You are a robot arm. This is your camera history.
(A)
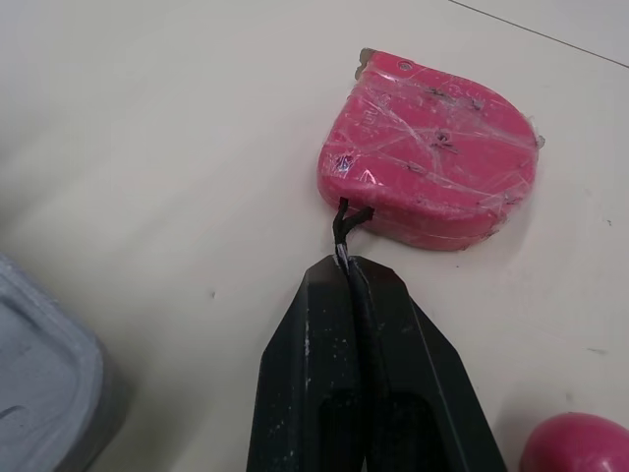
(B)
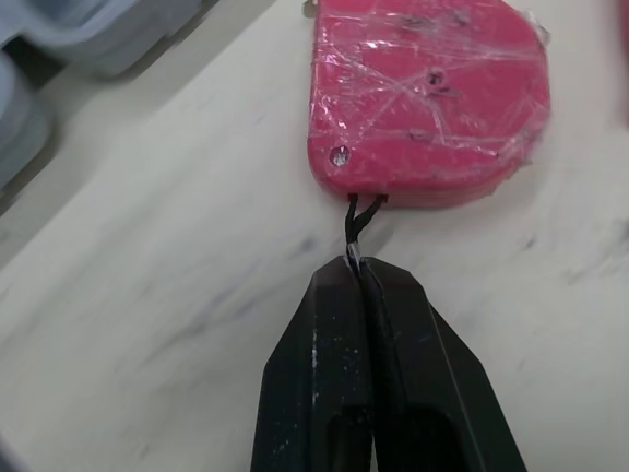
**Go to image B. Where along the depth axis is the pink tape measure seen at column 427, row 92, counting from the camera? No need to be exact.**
About 10 centimeters.

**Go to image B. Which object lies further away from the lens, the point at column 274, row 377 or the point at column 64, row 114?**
The point at column 64, row 114.

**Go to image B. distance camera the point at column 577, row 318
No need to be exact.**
About 10 centimeters.

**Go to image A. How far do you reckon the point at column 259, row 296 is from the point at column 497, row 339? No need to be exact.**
About 6 centimeters.

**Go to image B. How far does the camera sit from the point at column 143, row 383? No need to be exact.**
About 10 centimeters.

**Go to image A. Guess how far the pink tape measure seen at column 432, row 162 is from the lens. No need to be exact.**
About 10 centimeters.

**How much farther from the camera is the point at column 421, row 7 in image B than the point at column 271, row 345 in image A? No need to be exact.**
3 centimeters.

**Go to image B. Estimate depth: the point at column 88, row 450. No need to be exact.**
About 10 centimeters.

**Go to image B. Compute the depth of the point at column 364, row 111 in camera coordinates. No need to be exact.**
About 10 centimeters.

